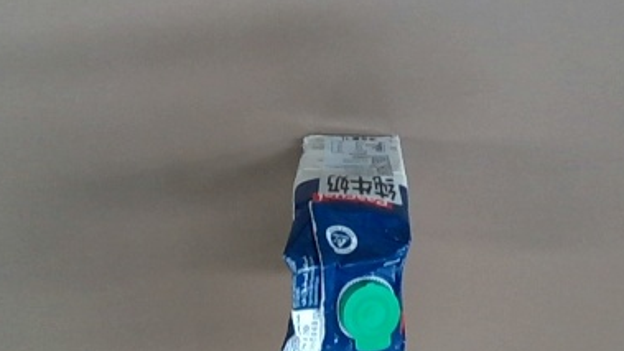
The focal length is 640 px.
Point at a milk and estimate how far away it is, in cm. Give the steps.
Position in the image: (348, 271)
Edges: (285, 247), (409, 251)
Size in the image = sqrt((409 - 285)^2 + (251 - 247)^2) = 124 px
Physical size: about 6.5 cm
Distance from the camera = focal length * physical size / size in the image = 640 * 6.5 / 124 = 33.5 cm
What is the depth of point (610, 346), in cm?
55.4
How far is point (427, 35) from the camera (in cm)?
48.1
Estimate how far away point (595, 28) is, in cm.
47.4
